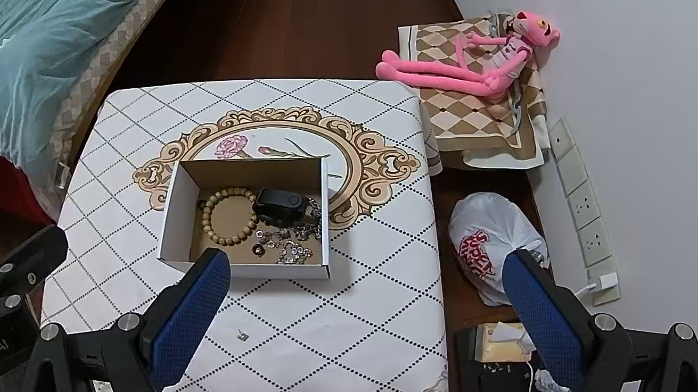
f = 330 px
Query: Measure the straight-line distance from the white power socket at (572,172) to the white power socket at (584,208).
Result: approx. 9.1 cm
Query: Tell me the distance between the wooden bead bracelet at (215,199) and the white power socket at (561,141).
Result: approx. 72.3 cm
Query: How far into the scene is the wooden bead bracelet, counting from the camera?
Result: approx. 37.7 cm
